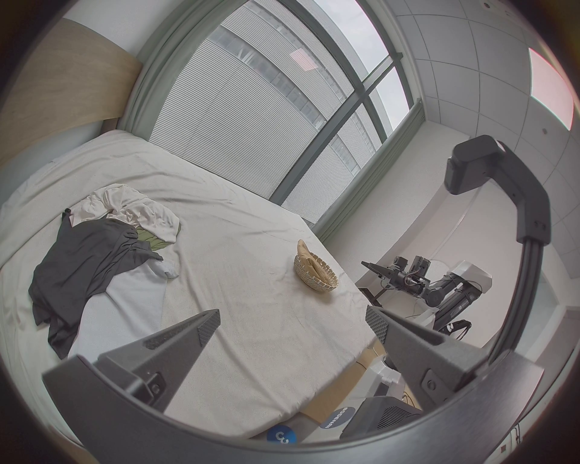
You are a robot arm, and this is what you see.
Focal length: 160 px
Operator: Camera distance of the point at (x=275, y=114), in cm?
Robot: The camera is 120.5 centimetres from the point at (x=275, y=114).
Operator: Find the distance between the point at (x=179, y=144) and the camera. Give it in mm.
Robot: The depth is 983 millimetres.
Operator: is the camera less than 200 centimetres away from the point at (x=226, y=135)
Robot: yes
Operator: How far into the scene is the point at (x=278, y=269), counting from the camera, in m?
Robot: It's about 0.704 metres away.
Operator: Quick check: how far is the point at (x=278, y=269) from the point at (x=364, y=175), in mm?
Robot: Straight line: 1787 millimetres.
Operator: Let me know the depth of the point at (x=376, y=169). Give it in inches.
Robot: 73.6 inches from the camera.
